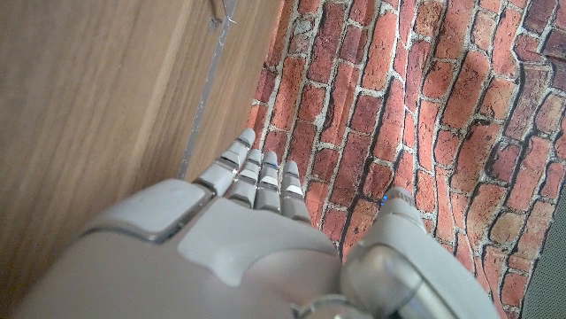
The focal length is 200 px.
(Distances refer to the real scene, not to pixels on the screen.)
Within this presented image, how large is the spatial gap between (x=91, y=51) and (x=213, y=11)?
0.144 meters

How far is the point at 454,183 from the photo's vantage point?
553mm

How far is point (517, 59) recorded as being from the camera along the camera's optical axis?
50.3cm

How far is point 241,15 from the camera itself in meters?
0.287

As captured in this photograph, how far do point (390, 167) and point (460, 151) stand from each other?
0.229 meters

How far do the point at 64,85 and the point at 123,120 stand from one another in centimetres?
3.9

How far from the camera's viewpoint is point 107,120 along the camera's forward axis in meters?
0.120

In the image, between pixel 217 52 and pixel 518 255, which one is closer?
pixel 217 52

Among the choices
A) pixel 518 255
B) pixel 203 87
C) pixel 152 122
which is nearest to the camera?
pixel 152 122

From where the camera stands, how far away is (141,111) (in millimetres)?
145

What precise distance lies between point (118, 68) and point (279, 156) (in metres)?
0.424

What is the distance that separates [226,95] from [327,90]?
28.3cm

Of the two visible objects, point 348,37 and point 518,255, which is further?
point 518,255

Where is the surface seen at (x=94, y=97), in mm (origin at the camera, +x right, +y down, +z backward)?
(-107, -35, -109)

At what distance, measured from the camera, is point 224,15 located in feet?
0.751

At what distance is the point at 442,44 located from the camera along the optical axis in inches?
20.58

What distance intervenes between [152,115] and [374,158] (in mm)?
471

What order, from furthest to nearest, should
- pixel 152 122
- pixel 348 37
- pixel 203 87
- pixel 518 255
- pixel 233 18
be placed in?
1. pixel 518 255
2. pixel 348 37
3. pixel 233 18
4. pixel 203 87
5. pixel 152 122

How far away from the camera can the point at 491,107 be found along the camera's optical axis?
499mm

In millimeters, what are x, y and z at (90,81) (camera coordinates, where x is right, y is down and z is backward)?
(-105, -42, -105)

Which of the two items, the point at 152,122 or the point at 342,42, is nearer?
the point at 152,122

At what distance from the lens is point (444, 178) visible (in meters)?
0.548

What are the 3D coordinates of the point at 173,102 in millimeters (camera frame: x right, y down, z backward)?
(-104, -55, -182)
